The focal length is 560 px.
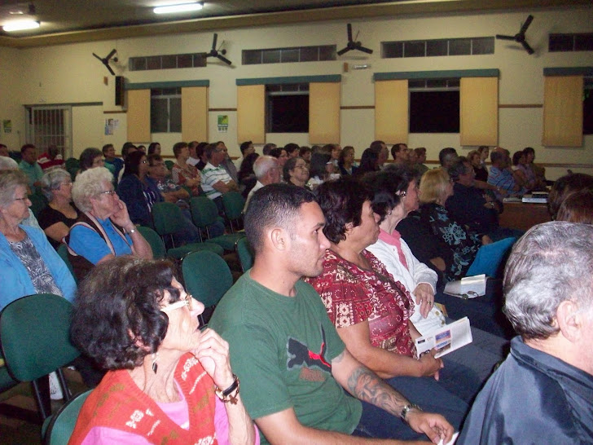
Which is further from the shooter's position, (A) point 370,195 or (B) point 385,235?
(B) point 385,235

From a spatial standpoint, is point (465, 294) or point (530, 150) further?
point (530, 150)

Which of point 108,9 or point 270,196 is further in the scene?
point 108,9

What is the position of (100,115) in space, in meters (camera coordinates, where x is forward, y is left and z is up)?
(14.83, 5.17, 2.82)

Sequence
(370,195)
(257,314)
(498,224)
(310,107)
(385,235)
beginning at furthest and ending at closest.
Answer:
(310,107), (498,224), (385,235), (370,195), (257,314)

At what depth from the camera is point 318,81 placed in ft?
40.5

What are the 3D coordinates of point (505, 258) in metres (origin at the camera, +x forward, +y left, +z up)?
(3.64, -1.35, -0.23)

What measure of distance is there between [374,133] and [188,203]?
5.99 metres

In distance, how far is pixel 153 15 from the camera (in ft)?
41.5

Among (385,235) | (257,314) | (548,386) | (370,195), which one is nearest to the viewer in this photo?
(548,386)

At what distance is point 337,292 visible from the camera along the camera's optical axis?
2.11m

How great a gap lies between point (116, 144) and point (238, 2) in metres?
5.49

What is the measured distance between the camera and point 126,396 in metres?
1.30

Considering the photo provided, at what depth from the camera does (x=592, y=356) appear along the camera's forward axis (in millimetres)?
1195

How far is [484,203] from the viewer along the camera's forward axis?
5.08m

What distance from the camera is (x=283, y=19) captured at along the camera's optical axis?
39.9 feet

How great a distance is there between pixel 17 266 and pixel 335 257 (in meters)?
1.64

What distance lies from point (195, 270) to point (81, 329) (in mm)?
1498

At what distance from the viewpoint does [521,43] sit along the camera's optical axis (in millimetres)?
10758

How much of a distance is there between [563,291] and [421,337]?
1.20 meters

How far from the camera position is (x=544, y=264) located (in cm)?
123

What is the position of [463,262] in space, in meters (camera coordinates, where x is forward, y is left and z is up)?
(4.08, -1.21, -0.29)

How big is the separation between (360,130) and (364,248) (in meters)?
9.96
